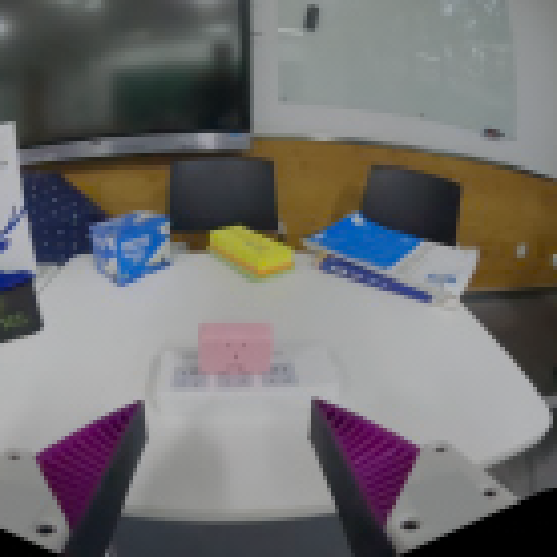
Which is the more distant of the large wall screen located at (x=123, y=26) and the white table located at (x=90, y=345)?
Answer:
the large wall screen
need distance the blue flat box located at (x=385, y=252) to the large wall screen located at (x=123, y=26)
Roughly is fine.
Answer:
137 cm
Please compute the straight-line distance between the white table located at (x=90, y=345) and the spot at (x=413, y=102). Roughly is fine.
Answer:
178 cm
